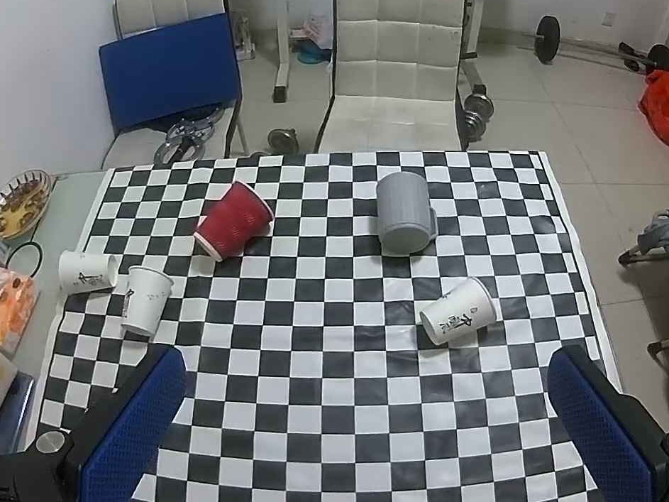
(1) If a detector's box slid from the grey cup at (406, 219) onto the small white cup at (79, 271) by mistake, did it slide right or left?
A) right B) left
Solution: B
(2) Is the grey cup at (406, 219)'s center x pixel coordinate less than the small white cup at (79, 271)'s?
A) yes B) no
Solution: B
